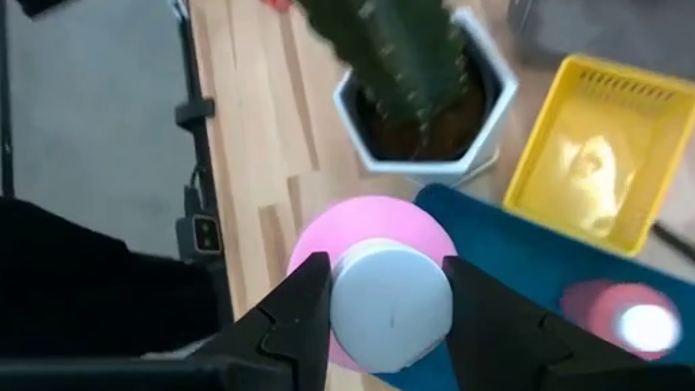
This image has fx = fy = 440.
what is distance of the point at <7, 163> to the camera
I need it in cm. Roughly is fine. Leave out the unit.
190

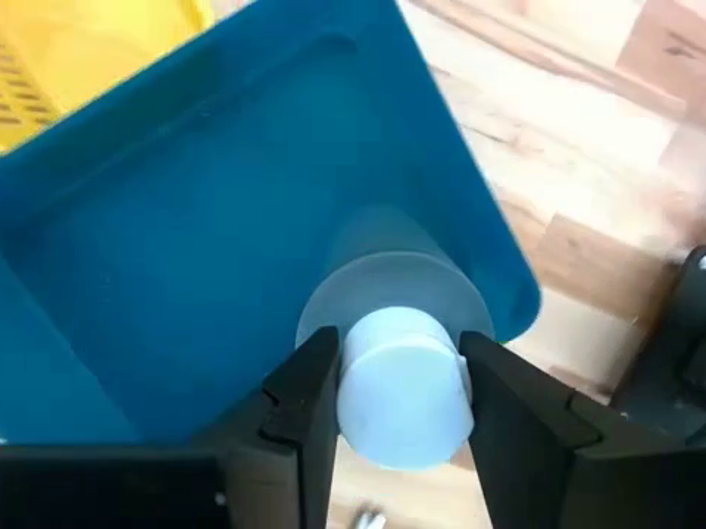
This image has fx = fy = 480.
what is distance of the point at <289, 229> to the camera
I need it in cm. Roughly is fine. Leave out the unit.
28

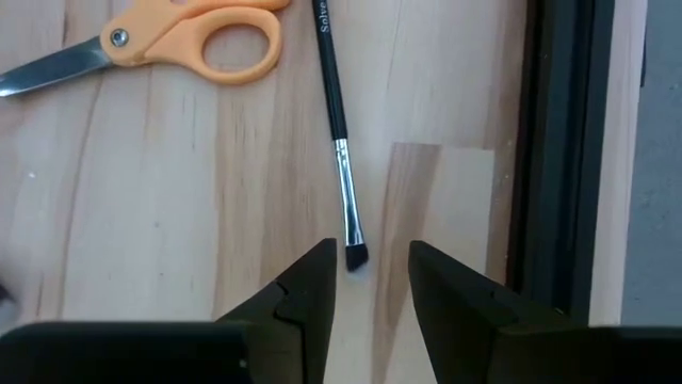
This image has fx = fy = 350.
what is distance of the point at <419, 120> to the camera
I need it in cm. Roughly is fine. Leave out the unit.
14

